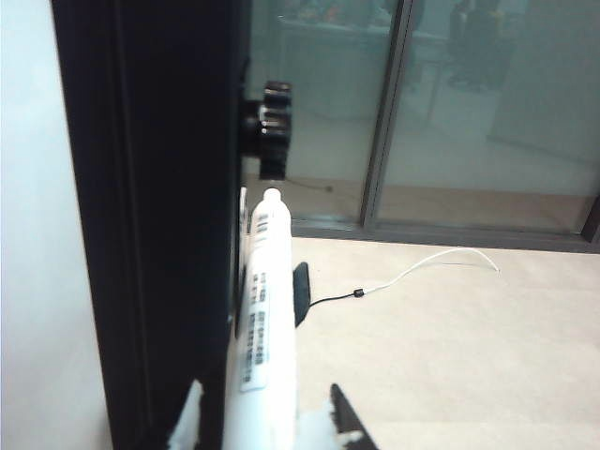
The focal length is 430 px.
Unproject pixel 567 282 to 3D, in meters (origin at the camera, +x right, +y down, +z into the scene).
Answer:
(1.022, 0.230, 1.670)

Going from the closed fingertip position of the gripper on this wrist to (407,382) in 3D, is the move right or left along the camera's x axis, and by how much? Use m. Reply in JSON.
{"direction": "right", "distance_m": 0.291}

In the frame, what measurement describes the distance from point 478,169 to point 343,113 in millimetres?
598

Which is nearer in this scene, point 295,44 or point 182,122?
point 182,122

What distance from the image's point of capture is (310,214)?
1765 mm

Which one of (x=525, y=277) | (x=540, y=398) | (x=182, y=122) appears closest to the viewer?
(x=182, y=122)

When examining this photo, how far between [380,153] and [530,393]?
0.925m

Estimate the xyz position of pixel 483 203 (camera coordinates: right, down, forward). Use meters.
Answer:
(0.742, -0.082, 1.784)

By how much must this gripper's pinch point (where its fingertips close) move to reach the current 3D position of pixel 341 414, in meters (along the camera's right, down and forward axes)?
(0.016, 0.002, -0.009)

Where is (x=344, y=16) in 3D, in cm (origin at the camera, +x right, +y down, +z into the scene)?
(12.8, -68.0, 140.5)

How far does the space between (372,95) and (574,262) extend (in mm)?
1123

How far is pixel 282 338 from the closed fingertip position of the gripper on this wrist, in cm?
1.1

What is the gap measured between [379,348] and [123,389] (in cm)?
123.8

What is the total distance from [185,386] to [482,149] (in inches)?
68.56

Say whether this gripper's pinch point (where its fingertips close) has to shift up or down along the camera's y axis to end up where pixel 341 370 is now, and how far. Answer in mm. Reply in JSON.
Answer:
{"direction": "down", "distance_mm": 375}

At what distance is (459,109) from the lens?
1.577 m

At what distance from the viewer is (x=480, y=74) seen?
1.518 metres

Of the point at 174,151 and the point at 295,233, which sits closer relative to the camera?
the point at 174,151

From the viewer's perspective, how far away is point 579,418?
1.148m

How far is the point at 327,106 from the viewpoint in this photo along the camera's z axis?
1.549 meters

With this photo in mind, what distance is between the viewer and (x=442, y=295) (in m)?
1.515

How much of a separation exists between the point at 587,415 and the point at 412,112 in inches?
42.78

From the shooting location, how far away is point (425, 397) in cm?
115.2

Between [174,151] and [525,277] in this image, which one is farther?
[525,277]

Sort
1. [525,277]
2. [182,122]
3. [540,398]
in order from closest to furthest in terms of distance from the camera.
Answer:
[182,122] → [540,398] → [525,277]

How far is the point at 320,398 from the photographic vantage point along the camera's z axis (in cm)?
111.8

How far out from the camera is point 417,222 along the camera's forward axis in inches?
71.35
